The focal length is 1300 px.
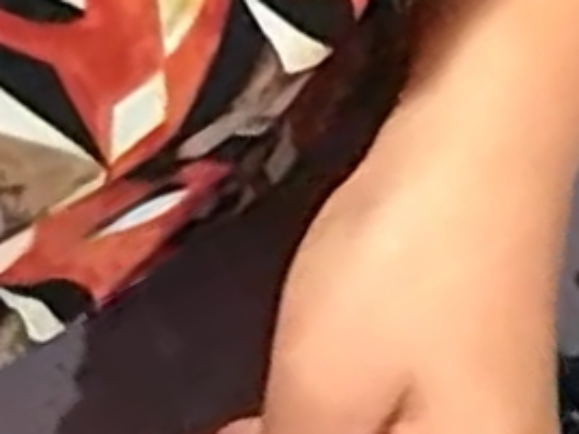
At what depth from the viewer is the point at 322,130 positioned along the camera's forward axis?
376mm

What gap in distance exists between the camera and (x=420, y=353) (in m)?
0.257

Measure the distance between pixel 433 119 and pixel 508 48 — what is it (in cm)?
2.5

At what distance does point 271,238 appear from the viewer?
1.253 ft

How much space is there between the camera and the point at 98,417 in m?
0.354

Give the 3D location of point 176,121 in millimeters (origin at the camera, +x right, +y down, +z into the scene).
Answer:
(-23, -20, 271)

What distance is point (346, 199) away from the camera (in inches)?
10.75

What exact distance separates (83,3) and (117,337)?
136 millimetres

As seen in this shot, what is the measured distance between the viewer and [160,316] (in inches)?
14.43

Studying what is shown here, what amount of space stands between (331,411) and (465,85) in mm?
76

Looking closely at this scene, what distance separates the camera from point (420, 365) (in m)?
0.257

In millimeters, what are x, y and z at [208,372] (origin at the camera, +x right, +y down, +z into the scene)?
(-23, 44, 364)

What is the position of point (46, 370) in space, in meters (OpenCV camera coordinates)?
(-0.066, 0.042, 0.357)

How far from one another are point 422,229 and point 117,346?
4.92 inches

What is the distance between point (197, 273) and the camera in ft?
1.226

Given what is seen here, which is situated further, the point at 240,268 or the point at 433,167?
the point at 240,268

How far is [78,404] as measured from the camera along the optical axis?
355 mm

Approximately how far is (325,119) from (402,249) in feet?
0.375

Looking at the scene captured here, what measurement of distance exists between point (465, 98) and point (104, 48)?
0.255ft
